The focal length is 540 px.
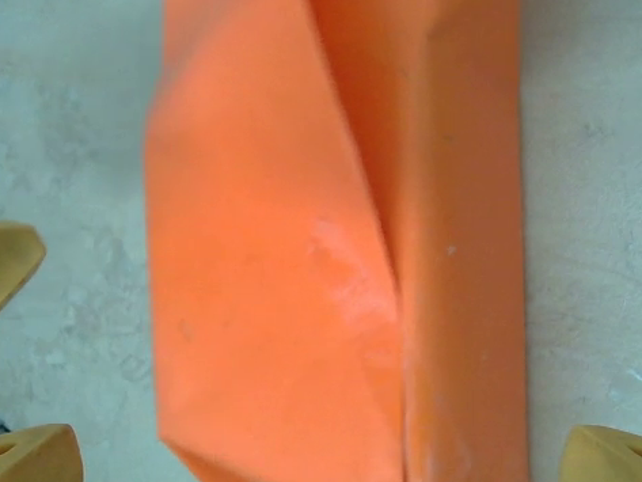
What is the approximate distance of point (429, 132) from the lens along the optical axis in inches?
6.00

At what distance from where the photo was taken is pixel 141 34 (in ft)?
1.265

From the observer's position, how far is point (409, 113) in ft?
0.496

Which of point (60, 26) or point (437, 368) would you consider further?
point (60, 26)

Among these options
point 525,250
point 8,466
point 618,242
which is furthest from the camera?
point 525,250

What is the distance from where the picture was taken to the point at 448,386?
15.6cm

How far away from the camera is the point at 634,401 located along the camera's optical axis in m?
0.179

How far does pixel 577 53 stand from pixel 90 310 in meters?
0.408

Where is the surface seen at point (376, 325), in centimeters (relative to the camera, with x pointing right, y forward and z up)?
(1.6, 15.8, -2.5)

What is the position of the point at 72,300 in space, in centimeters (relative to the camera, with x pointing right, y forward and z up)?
(-22.4, 47.6, -5.4)

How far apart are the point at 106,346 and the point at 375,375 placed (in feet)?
1.112

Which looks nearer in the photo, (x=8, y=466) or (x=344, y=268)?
(x=8, y=466)

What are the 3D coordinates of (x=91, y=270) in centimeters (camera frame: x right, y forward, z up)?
(-19.3, 44.7, -2.5)

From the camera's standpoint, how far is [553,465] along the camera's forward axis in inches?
7.76

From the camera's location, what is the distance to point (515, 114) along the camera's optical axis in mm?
196

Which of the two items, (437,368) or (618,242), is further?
(618,242)

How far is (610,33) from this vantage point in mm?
183

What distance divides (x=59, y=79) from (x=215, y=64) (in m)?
0.370

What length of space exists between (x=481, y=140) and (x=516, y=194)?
33 millimetres

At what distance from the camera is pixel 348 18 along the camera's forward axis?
0.498 ft

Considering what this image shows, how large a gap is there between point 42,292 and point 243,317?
41.0 centimetres

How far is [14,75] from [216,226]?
1.586 feet

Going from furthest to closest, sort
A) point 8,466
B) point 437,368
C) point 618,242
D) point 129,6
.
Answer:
point 129,6 → point 618,242 → point 437,368 → point 8,466
